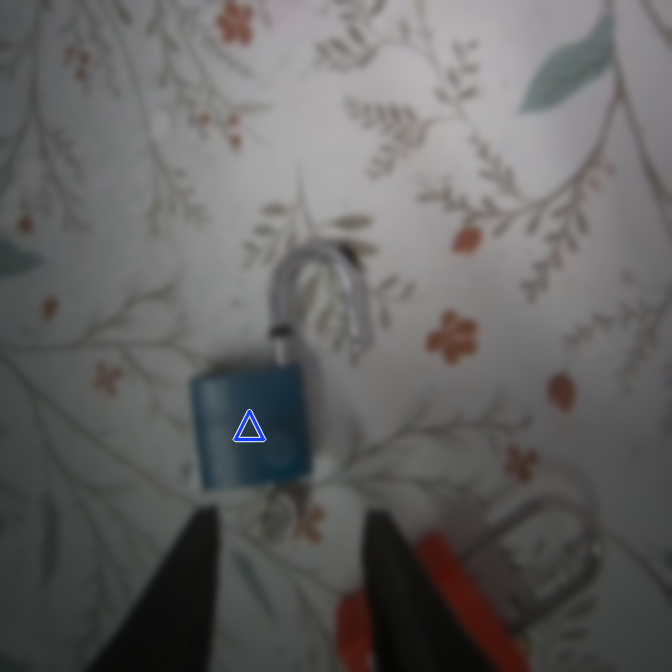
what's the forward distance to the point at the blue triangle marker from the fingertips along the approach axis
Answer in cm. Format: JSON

{"answer_cm": 3.7}

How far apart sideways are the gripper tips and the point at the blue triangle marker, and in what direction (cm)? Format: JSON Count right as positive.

{"right_cm": -1.2}

